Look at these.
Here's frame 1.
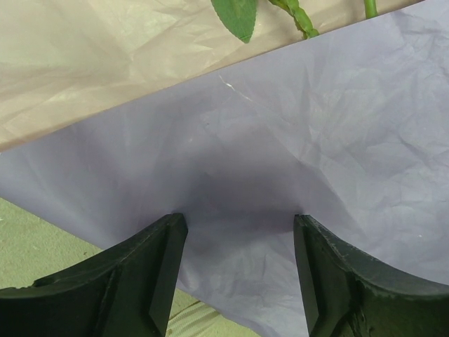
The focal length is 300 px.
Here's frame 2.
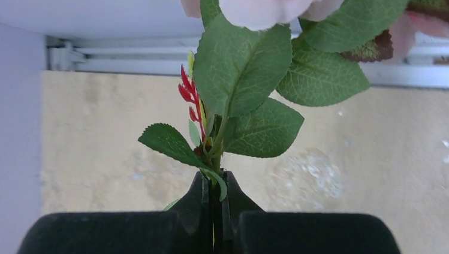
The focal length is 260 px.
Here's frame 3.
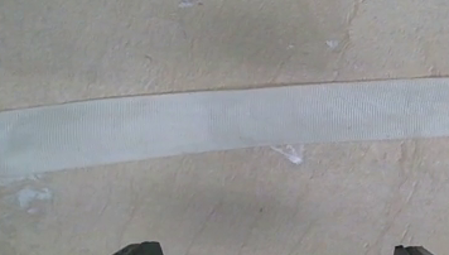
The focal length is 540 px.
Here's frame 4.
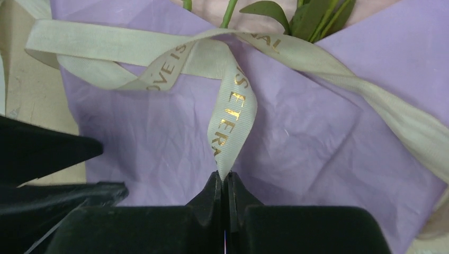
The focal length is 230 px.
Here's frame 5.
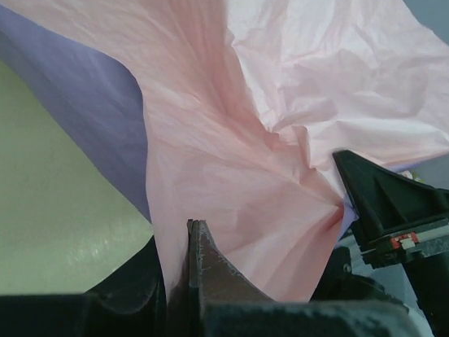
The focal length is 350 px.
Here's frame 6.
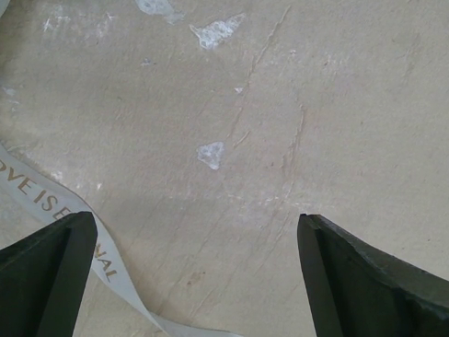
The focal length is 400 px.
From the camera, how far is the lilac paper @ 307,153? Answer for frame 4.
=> It's roughly 13.6 cm from the lens.
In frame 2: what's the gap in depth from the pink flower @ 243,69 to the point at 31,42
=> 38.1 cm behind.
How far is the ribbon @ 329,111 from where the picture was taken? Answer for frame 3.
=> Around 21.1 cm.
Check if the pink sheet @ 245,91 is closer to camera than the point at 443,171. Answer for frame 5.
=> yes
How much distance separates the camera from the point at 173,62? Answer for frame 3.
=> Approximately 20.7 cm.
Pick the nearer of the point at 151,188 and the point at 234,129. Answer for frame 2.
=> The point at 234,129 is closer to the camera.
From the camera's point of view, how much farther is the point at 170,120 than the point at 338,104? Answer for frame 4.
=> About 4.5 cm further away.
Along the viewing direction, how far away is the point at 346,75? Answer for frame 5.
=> It's 34.1 cm away.
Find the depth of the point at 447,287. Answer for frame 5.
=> 26.4 cm from the camera.
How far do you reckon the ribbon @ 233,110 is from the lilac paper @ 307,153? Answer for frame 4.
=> About 5.1 cm, straight-line.
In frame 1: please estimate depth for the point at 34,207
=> Around 14.1 cm.
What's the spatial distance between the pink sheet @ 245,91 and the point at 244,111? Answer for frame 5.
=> It's about 1.6 cm.
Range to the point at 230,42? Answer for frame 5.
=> Roughly 29.5 cm from the viewpoint.
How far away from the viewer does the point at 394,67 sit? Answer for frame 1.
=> Roughly 13.4 cm.
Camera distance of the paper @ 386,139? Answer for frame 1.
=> Depth: 14.2 cm.
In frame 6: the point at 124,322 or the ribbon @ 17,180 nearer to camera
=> Closer: the ribbon @ 17,180
